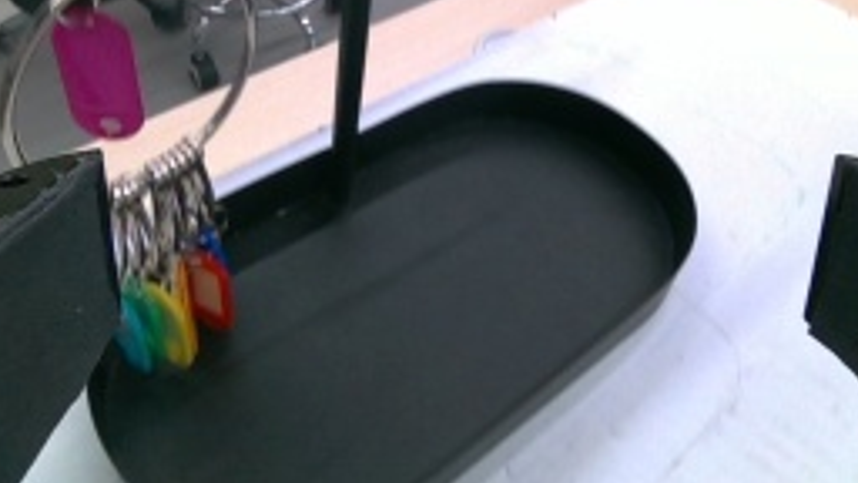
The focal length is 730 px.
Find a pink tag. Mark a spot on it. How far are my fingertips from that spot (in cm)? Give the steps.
Where the fingertips would meet: at (451, 189), depth ~ 11.4 cm
Pink tag: at (98, 85), depth ~ 20.9 cm
Forward = object depth - fingertip depth = 20.9 - 11.4 = 9.5 cm
Right of the fingertips ~ -9.3 cm
Down from the fingertips ~ -2.3 cm
Total distance = sqrt(forward**2 + right**2 + down**2) = sqrt(9.5**2 + (-9.3)**2 + (-2.3)**2) = 13.5 cm
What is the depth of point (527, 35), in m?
0.495
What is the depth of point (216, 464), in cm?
27.6
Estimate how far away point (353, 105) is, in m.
0.326
